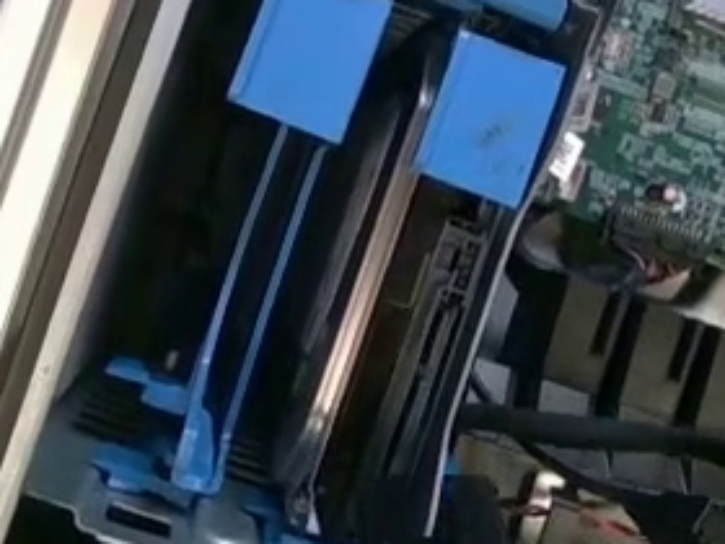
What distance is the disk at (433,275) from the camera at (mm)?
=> 186mm from the camera.
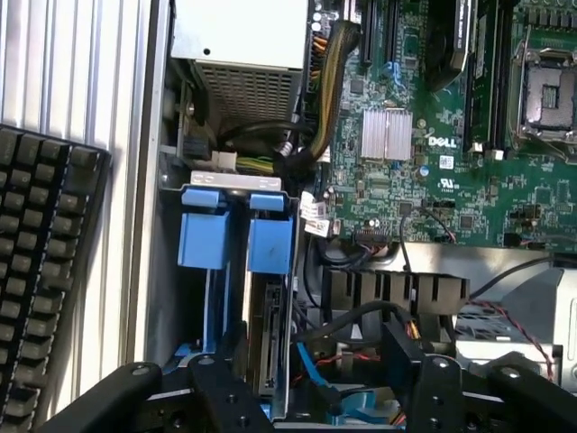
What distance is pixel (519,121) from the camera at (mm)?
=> 325mm from the camera.
